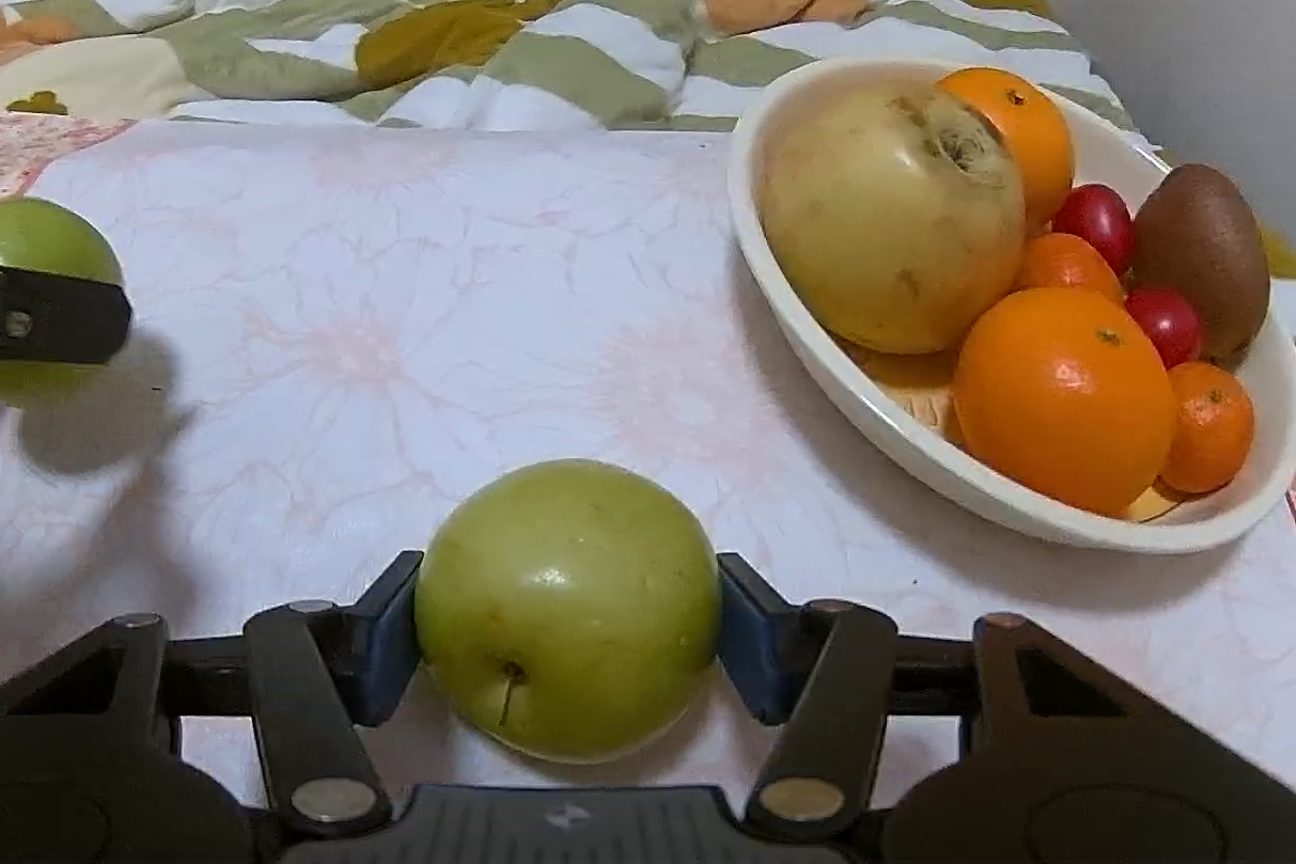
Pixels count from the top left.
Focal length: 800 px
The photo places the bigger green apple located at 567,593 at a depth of 0.110 metres.
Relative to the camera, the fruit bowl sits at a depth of 0.141 metres.
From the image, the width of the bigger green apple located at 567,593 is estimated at 0.047 metres.
